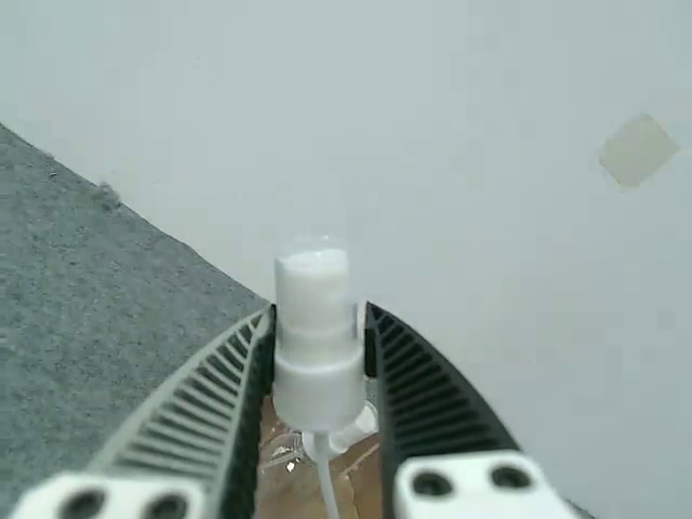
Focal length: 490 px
Q: What depth would a depth sensor at the camera report for pixel column 667, row 496?
A: About 24 inches.
Q: What distance separates pixel column 297, row 359 from the camera?
A: About 5 inches.
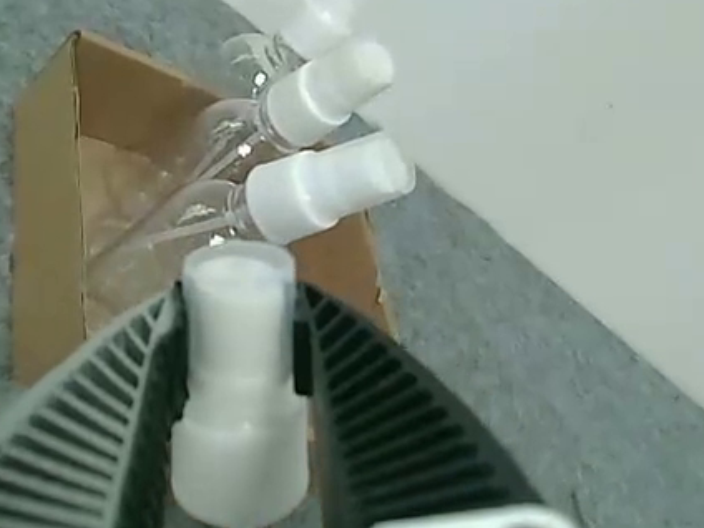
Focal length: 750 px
Q: What depth would a depth sensor at the camera report for pixel column 626, row 258?
A: About 24 inches.
Q: What distance separates pixel column 133, row 90 from the camera?
A: About 12 inches.
